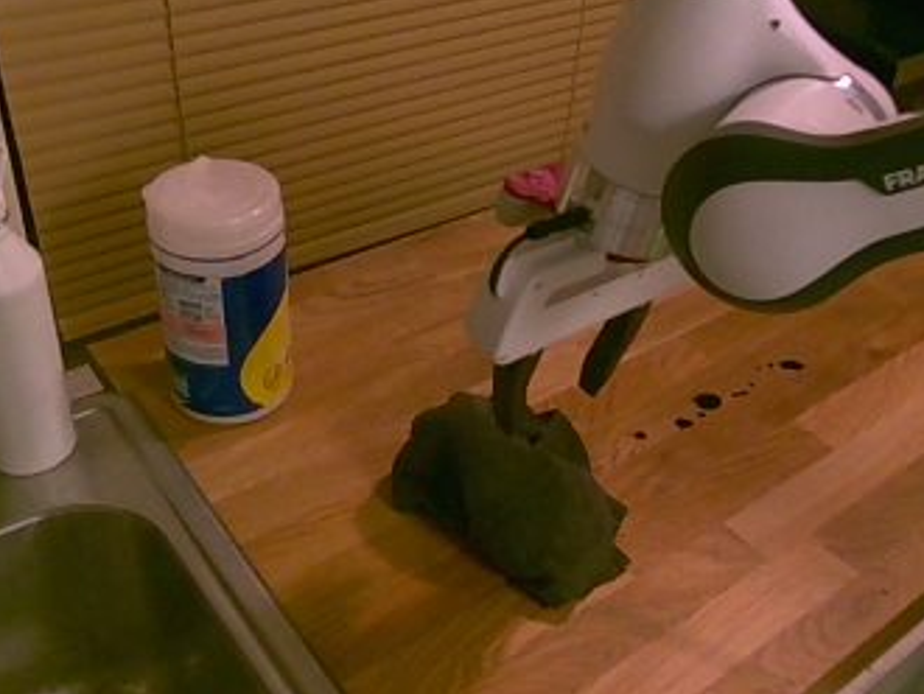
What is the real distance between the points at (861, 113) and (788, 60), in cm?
4.9
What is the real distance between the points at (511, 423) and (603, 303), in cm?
11.4
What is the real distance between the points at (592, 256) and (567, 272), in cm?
2.1
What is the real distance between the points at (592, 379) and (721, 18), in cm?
33.4
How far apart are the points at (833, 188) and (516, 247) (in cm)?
20.1
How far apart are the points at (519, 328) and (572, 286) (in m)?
0.045
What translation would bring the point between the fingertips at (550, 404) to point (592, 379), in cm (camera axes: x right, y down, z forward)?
3.2, -1.6, 2.0
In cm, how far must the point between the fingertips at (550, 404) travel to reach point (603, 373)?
4.6
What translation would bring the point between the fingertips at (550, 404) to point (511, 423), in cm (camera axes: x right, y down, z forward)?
-2.8, 0.8, -4.1
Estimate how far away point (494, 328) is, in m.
0.680
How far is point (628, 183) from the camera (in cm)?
65.3
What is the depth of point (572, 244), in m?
0.681
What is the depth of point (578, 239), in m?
0.687
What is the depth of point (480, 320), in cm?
68.7
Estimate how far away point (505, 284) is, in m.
0.665
